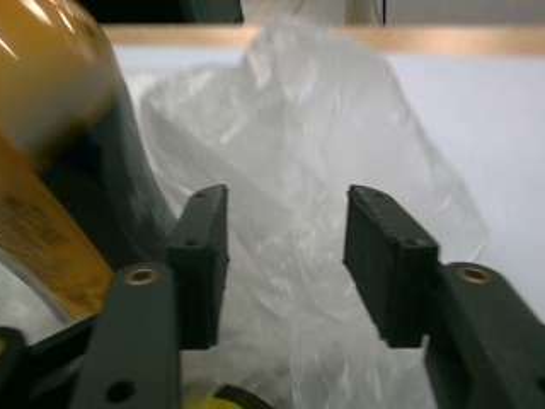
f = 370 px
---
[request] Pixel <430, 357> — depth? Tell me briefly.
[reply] Approximately 0.073 m.
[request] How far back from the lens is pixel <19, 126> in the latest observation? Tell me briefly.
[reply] Roughly 0.068 m.
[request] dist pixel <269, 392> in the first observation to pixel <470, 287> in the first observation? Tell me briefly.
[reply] Looks like 0.100 m.
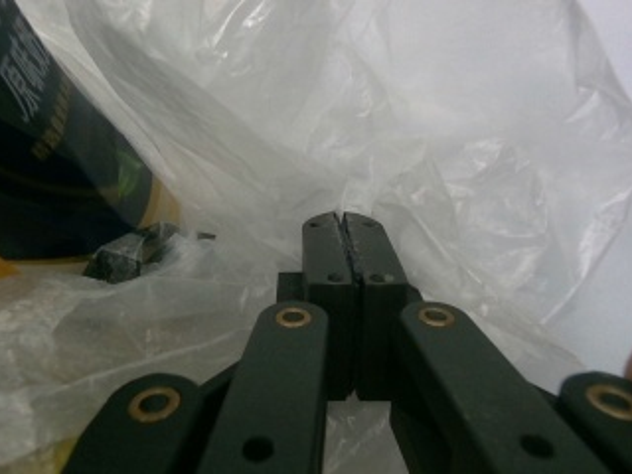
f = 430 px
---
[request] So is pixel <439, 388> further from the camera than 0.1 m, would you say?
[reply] Nope
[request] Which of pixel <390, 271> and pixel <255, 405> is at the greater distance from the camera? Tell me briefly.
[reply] Pixel <390, 271> lies farther out.
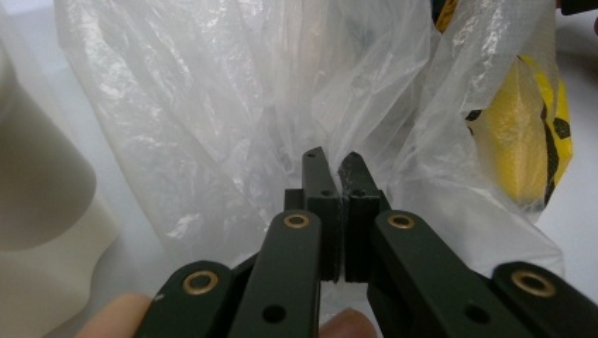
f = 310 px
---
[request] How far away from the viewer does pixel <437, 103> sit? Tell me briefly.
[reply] The camera is 0.128 m from pixel <437, 103>.
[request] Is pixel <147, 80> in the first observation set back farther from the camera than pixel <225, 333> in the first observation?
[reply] Yep
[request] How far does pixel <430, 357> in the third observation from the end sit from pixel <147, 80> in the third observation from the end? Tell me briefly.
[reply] About 0.329 m, straight-line.
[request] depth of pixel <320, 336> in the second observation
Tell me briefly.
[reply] Pixel <320, 336> in the second observation sits about 0.067 m away.
